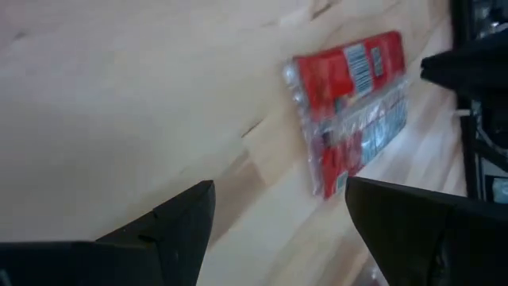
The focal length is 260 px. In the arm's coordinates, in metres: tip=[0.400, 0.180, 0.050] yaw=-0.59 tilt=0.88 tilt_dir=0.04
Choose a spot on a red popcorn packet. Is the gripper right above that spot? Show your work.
Red popcorn packet: pixel (346, 80)
Spot straight below the gripper: (221, 187)
Offset right in the picture: about 0.110 m
Offset up in the picture: about 0.085 m
Picture right, in the arm's axes = (cos(yaw), sin(yaw)) = (cos(-0.59), sin(-0.59)) = (0.831, -0.556)
Picture up, in the arm's axes = (-sin(yaw), cos(yaw)) = (0.556, 0.831)
Move = offset right * picture right + offset up * picture up = 0.110 * (0.831, -0.556) + 0.085 * (0.556, 0.831) = (0.139, 0.009) m
New position = tip + move = (0.400, 0.180) + (0.139, 0.009) = (0.539, 0.189) m
Length of the move = sqrt(0.139^2 + 0.009^2) = 0.139 m
Lined up (within 0.02 m)? 0.139 >= 0.02, so no
